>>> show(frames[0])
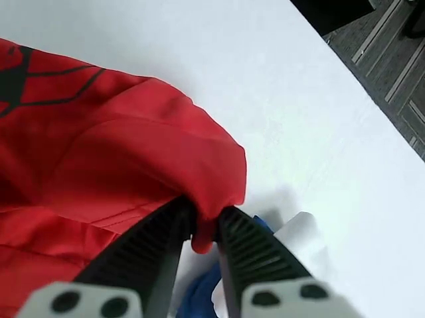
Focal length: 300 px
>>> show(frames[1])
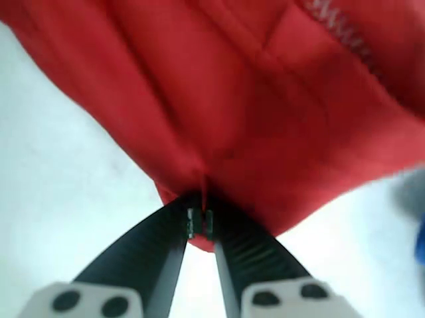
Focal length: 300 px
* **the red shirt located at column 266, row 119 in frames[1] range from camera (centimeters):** 11.2
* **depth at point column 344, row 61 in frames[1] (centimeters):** 10.4
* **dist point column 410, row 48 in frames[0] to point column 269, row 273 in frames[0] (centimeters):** 160.5
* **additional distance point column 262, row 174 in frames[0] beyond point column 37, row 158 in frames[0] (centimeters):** 10.5
